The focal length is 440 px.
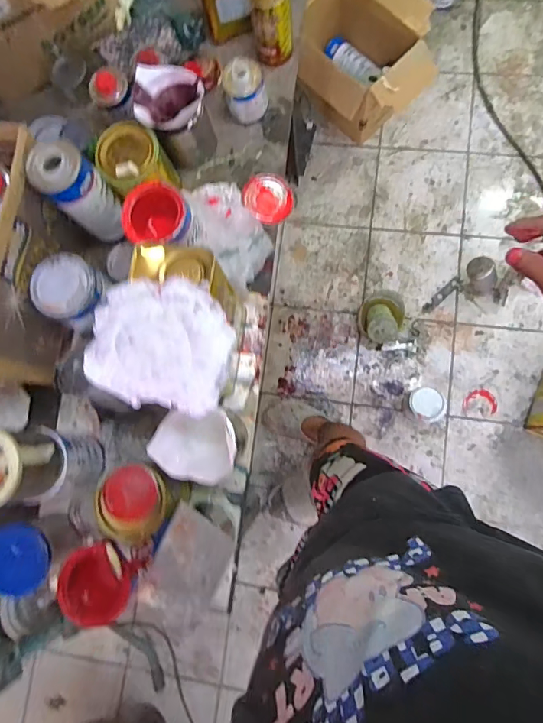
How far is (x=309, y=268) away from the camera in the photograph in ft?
5.01

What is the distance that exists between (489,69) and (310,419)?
1.44 meters

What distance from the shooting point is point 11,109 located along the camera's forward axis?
91.3 centimetres

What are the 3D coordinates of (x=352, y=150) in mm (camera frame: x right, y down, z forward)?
(298, -778, 1610)

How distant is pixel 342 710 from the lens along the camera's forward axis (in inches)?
10.85

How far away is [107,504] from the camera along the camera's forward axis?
1.980 feet

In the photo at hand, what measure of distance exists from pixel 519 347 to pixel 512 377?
0.11 m

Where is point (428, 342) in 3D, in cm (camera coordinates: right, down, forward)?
(52.5, -6.5, 145.5)

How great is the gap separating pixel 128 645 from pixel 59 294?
1.27m

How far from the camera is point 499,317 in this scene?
144.8 cm

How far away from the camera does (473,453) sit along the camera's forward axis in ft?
4.57

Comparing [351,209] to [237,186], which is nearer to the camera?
[237,186]

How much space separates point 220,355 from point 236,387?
0.27m

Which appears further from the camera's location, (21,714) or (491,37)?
(491,37)

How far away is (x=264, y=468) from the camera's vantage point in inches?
56.27

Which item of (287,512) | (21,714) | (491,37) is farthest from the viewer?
(491,37)

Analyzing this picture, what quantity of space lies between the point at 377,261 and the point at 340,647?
1353 mm

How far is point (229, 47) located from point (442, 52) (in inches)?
46.00

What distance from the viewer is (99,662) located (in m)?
1.42

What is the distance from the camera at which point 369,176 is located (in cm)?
156.3

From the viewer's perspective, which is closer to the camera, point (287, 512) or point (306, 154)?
point (287, 512)

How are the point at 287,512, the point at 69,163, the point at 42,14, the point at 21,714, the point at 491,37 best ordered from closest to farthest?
the point at 69,163, the point at 42,14, the point at 287,512, the point at 21,714, the point at 491,37

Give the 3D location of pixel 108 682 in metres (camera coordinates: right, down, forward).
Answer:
(-0.530, 1.045, 1.416)
